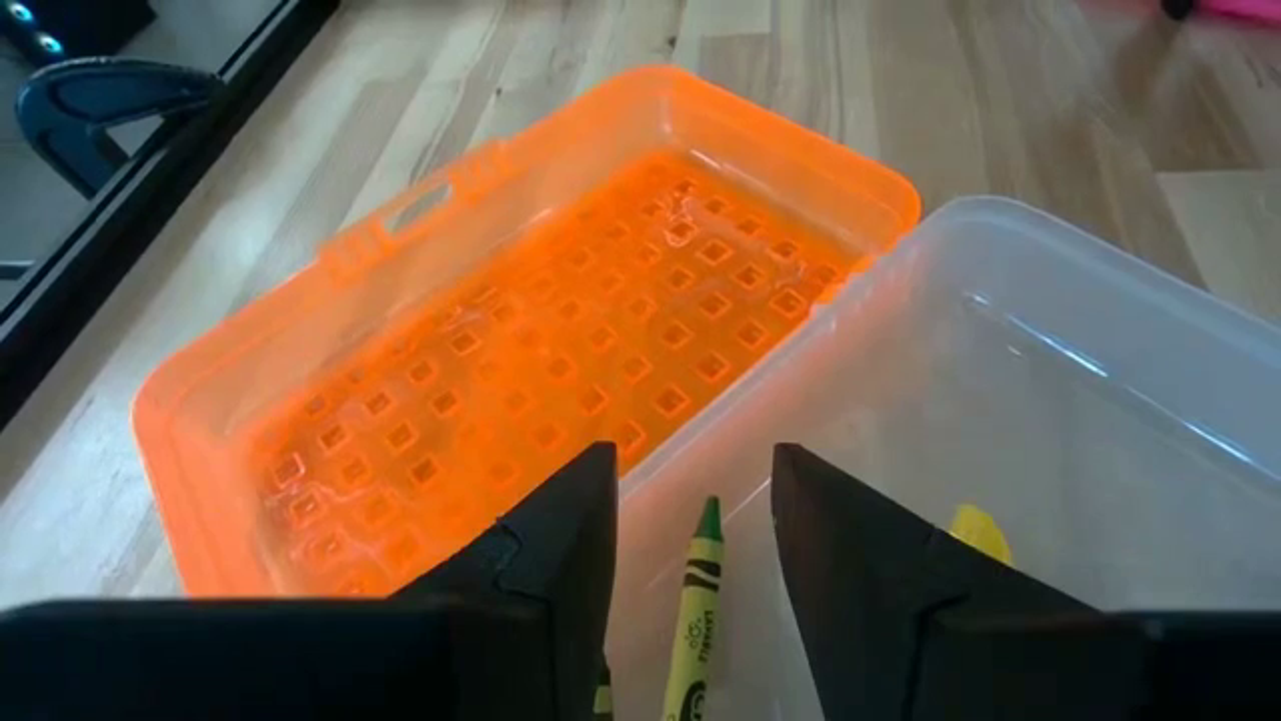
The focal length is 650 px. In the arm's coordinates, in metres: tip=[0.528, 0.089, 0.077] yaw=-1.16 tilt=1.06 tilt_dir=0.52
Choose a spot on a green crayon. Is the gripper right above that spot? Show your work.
Green crayon: at (699, 609)
Going straight down, the gripper lands at: (734, 606)
Error right in the image ≈ -0.008 m
Error up in the image ≈ -0.001 m
Image right, in the arm's axes = (cos(yaw), sin(yaw)) = (cos(-1.16), sin(-1.16)) = (0.399, -0.917)
Image up, in the arm's axes = (-sin(yaw), cos(yaw)) = (0.917, 0.399)
Move = error right * image right + error up * image up = -0.008 * (0.399, -0.917) + (-0.001) * (0.917, 0.399) = (-0.004, 0.007) m
New position = tip + move = (0.528, 0.089) + (-0.004, 0.007) = (0.524, 0.096) m
Length of the move = sqrt((-0.004)^2 + 0.007^2) = 0.008 m
Lined up (within 0.02 m)? 0.008 < 0.02, so yes
